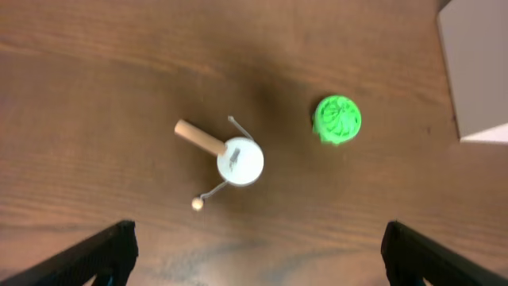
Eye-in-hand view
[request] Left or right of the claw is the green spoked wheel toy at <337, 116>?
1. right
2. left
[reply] 1
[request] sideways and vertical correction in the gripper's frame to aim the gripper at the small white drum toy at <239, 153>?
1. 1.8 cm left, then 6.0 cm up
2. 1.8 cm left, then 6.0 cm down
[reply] 2
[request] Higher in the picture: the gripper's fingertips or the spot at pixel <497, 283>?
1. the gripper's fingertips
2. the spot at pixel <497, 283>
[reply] 1
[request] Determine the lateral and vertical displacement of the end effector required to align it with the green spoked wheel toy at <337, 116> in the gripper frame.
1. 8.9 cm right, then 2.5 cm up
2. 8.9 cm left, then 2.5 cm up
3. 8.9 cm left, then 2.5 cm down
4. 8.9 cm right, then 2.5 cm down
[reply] 4
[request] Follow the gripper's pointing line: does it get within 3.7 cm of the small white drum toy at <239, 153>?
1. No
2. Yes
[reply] 1
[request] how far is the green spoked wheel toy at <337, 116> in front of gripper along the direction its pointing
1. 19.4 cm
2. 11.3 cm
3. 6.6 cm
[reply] 1
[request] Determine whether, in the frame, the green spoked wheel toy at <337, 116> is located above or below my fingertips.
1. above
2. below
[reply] 1
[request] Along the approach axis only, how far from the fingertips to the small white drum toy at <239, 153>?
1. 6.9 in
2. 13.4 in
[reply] 1
